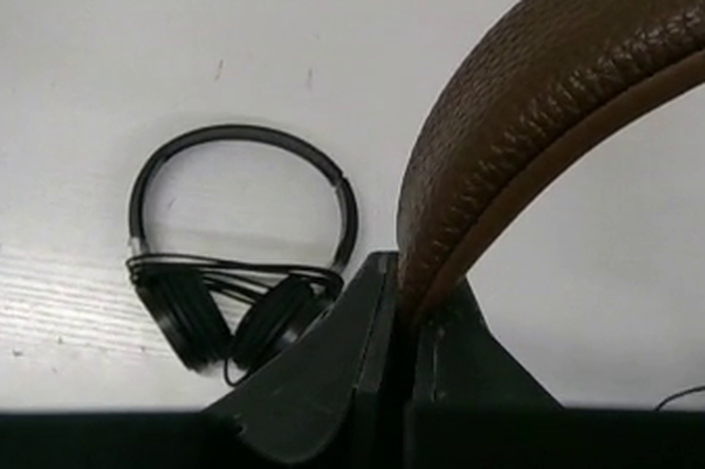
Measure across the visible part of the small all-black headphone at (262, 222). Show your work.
Physical size ≈ 15.7 cm
Endpoints: (144, 301), (340, 171)
Size in pixels = √((340 − 144)² + (301 − 171)²) = 235 px
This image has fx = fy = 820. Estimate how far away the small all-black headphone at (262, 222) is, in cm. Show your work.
Distance from the camera = focal length × physical size ÷ size in pixels = 820 × 15.7 ÷ 235 = 54.8 cm
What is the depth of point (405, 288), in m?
0.116
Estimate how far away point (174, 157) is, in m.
0.562
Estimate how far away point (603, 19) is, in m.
0.098
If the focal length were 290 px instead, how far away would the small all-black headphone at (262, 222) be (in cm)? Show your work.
Distance from the camera = focal length × physical size ÷ size in pixels = 290 × 15.7 ÷ 235 = 19.4 cm
